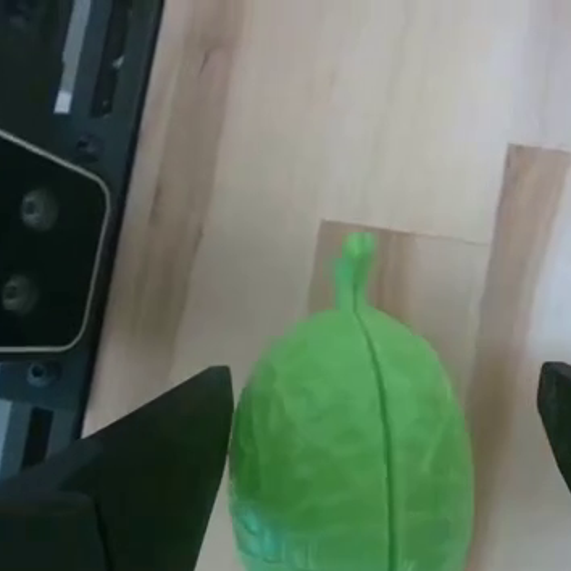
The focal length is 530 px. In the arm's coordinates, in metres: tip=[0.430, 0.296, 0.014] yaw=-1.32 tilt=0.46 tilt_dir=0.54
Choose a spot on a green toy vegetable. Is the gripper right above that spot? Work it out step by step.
Green toy vegetable: at (352, 444)
Spot straight below the gripper: (388, 382)
Offset right in the image ≈ -0.005 m
Offset up in the image ≈ -0.009 m
Image right, in the arm's axes = (cos(yaw), sin(yaw)) = (cos(-1.32), sin(-1.32)) = (0.248, -0.969)
Image up, in the arm's axes = (-sin(yaw), cos(yaw)) = (0.969, 0.248)
Move = offset right × image right + offset up × image up = -0.005 × (0.248, -0.969) + (-0.009) × (0.969, 0.248) = (-0.010, 0.003) m
New position = tip + move = (0.430, 0.296) + (-0.010, 0.003) = (0.420, 0.299) m
Length of the move = √((-0.010)² + 0.003²) = 0.010 m
Lined up (within 0.02 m)? 0.010 < 0.02, so yes
